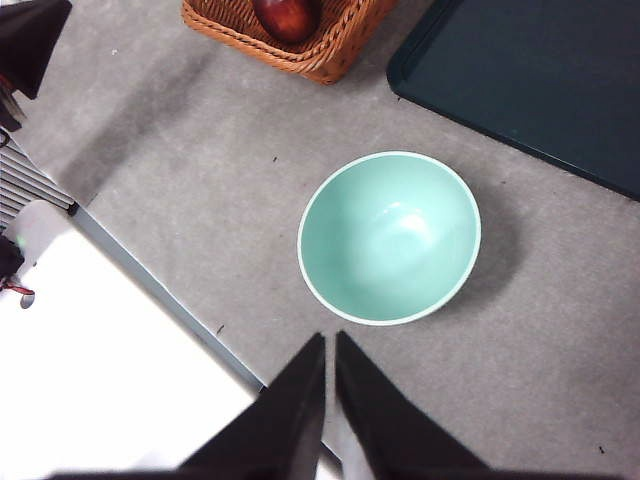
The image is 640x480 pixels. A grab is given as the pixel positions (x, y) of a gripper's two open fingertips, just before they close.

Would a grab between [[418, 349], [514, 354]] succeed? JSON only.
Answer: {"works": false, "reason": "finger_hits_object"}

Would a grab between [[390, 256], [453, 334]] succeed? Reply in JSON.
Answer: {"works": true}

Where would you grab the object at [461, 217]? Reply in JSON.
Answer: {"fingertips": [[296, 298], [383, 243]]}

